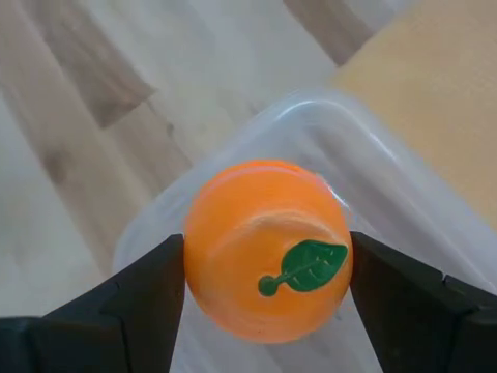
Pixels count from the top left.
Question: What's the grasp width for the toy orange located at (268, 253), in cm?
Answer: 4.5

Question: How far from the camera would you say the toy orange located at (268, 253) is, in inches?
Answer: 3.4

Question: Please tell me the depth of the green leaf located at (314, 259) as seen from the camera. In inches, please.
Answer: 3.4

